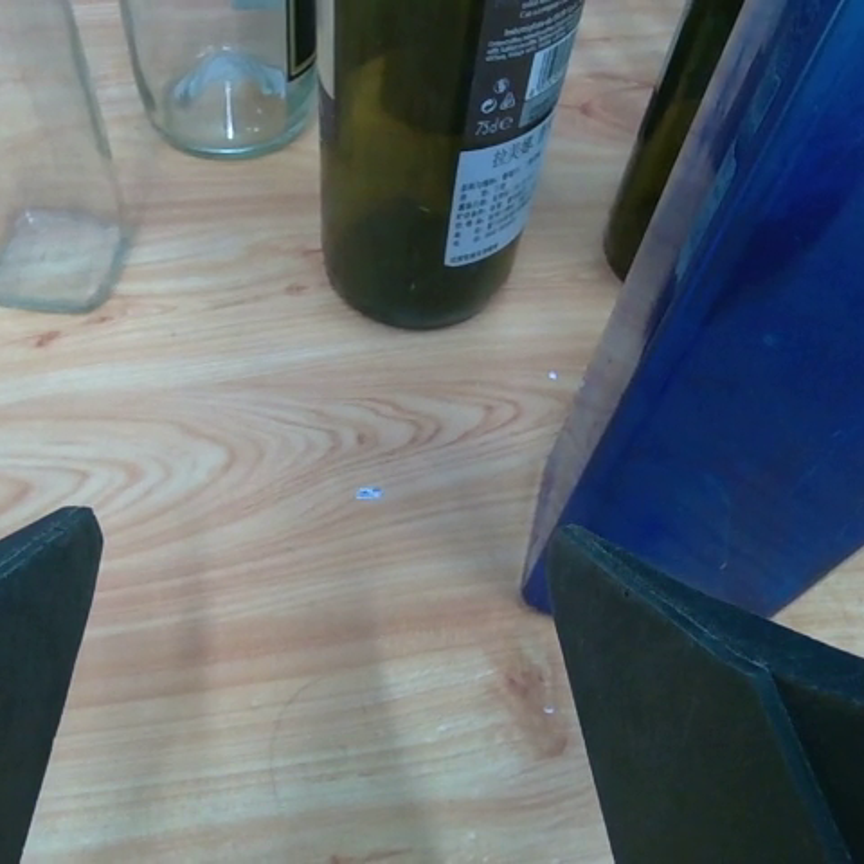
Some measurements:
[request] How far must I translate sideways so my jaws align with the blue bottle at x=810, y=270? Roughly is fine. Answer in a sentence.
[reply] Lining my fingers up with the blue bottle at x=810, y=270 takes a sideways move of 7 cm to the right.
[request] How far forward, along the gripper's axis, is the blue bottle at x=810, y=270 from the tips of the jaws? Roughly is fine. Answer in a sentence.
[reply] The approach-axis offset between the TCP and the blue bottle at x=810, y=270 is 1 cm.
